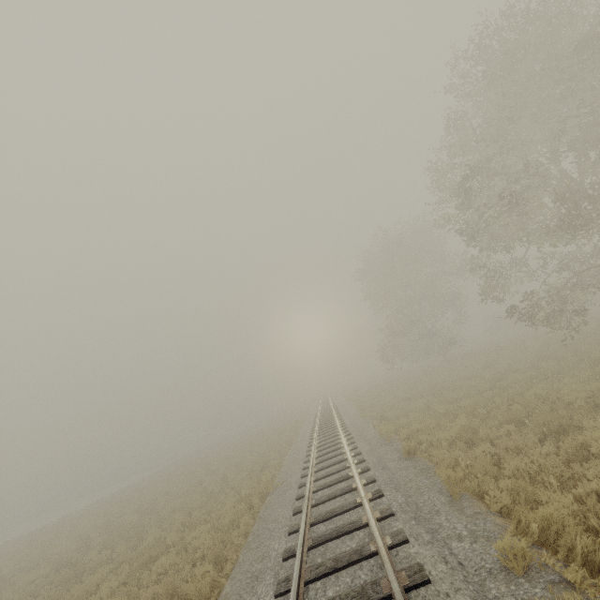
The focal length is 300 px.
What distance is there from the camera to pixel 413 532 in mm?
5414

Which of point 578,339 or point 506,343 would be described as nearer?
point 578,339

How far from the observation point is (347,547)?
5.77 metres

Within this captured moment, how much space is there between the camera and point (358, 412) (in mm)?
23109

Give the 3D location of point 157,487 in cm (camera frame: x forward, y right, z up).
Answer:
(2666, -1270, -1670)

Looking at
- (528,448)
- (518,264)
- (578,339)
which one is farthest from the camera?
(518,264)

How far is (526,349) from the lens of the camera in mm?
22500

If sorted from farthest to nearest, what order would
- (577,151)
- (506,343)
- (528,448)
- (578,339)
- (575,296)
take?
(506,343)
(575,296)
(578,339)
(577,151)
(528,448)

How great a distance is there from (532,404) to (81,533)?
24.5m

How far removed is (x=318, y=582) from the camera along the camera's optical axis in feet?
16.7

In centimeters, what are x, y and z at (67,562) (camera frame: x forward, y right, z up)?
(1298, -1004, -1137)

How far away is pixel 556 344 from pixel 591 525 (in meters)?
20.0

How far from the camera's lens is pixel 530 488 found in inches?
219

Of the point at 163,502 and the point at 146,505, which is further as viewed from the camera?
the point at 146,505

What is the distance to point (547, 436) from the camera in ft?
27.1

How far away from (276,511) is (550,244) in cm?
1803

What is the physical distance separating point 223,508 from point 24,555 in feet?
56.6

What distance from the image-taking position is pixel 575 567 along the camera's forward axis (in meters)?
3.69

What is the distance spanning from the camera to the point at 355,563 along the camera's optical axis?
5.18 metres

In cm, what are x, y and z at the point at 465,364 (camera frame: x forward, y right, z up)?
(2700, 1489, -578)

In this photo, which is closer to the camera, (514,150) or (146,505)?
(514,150)

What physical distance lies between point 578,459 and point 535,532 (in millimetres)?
3275
